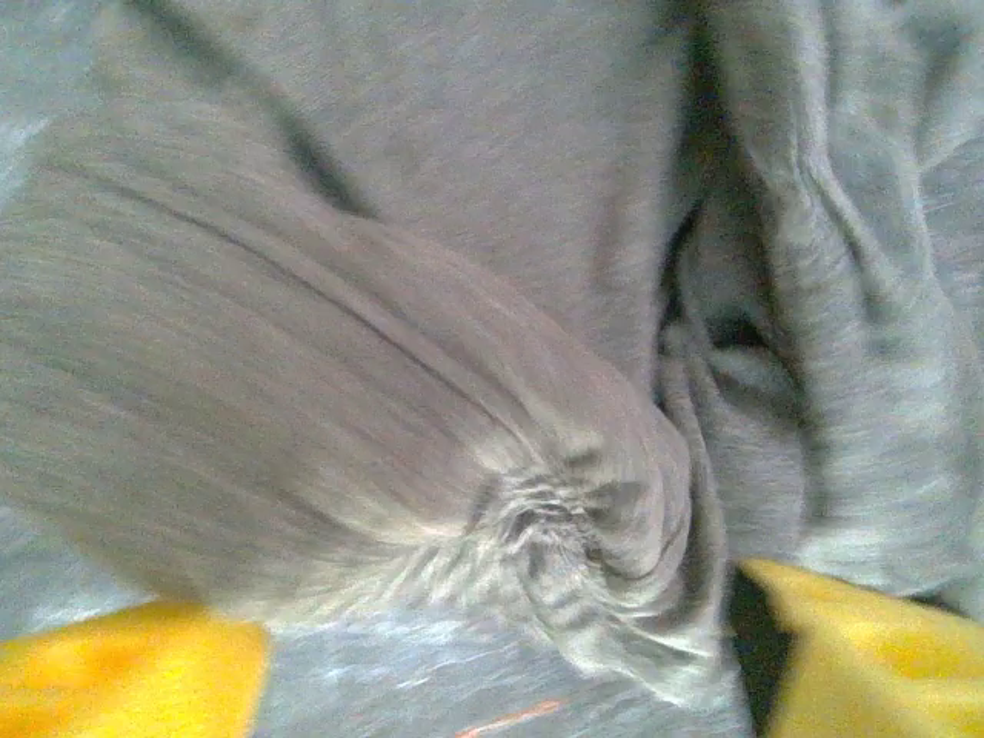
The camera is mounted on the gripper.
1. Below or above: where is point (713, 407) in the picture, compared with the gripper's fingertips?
Above
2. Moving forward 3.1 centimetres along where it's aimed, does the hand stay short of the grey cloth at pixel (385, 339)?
Yes
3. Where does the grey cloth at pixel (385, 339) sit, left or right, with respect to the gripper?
Left
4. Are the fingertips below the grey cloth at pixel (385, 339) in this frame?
Yes
